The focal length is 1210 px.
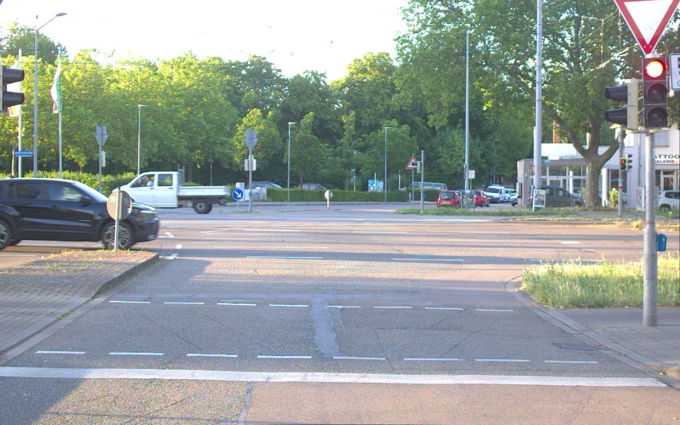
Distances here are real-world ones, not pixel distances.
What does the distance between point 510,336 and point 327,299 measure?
12.0 feet

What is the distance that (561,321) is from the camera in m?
15.3

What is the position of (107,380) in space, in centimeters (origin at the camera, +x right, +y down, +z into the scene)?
(-188, 140, 992)

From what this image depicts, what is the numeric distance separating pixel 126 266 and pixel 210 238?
10424mm

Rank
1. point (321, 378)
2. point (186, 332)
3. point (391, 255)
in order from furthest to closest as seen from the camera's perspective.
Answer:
point (391, 255)
point (186, 332)
point (321, 378)

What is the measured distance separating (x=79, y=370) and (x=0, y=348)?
1.57 m

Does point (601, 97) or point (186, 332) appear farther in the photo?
point (601, 97)

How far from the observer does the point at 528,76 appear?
6998 cm

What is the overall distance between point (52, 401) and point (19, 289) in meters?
8.07

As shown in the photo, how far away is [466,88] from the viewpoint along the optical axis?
231 feet

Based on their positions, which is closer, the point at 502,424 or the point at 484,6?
the point at 502,424

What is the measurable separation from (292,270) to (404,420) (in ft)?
44.3

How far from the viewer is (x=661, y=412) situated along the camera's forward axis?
8.89 meters

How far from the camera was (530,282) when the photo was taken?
2036 cm

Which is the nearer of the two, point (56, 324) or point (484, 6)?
point (56, 324)

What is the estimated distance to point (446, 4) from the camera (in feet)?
227

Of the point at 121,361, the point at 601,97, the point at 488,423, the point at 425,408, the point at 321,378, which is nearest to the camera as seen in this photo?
the point at 488,423

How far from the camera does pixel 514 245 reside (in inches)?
1166

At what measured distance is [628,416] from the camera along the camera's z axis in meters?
8.70

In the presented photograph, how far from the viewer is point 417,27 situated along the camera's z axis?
70179mm

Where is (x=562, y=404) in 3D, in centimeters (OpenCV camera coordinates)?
(171, 148, 922)

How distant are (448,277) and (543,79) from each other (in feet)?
171

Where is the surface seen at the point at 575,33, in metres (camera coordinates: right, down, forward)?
(13.63, -9.98, 69.59)
